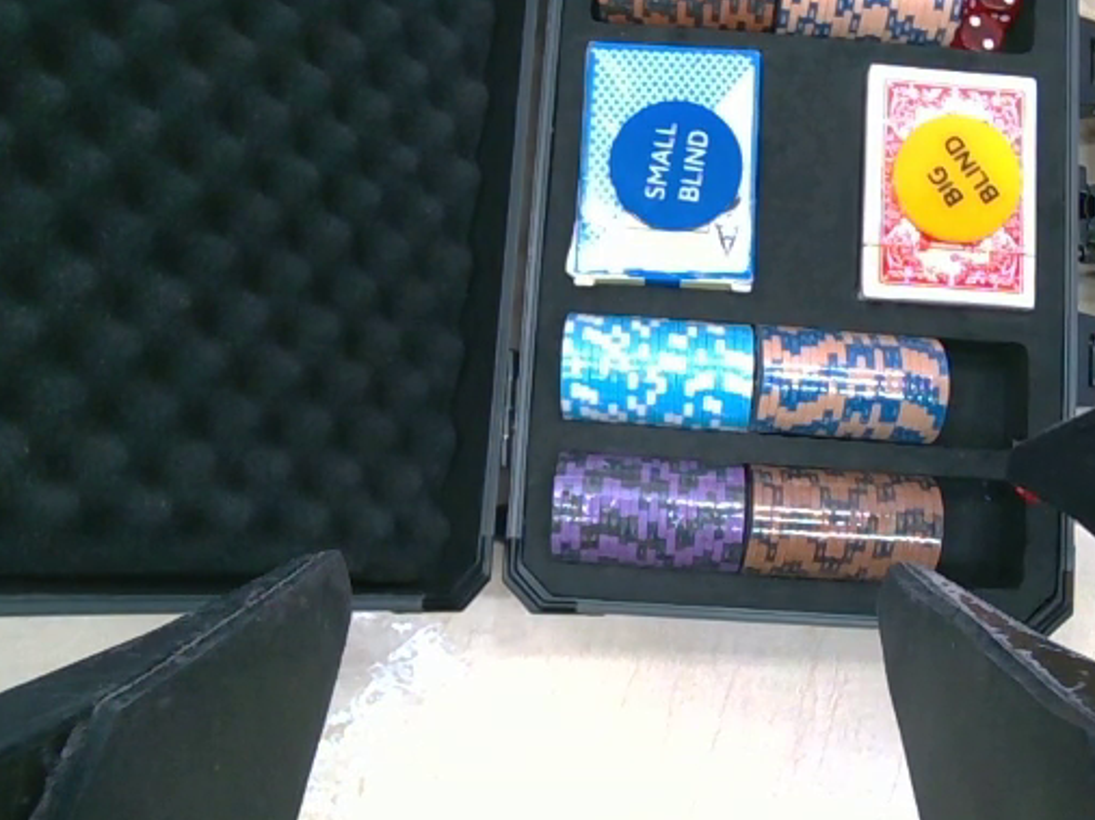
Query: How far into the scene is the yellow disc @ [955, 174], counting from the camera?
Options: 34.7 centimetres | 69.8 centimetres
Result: 34.7 centimetres
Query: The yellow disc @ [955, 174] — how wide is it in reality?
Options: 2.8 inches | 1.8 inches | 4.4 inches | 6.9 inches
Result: 1.8 inches
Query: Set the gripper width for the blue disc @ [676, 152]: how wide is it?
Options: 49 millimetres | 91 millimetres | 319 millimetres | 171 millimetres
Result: 49 millimetres
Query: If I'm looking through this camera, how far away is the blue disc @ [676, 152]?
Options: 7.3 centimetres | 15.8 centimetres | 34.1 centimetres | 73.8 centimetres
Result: 34.1 centimetres
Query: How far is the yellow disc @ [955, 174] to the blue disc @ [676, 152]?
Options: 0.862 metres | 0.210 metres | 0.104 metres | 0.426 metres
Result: 0.104 metres
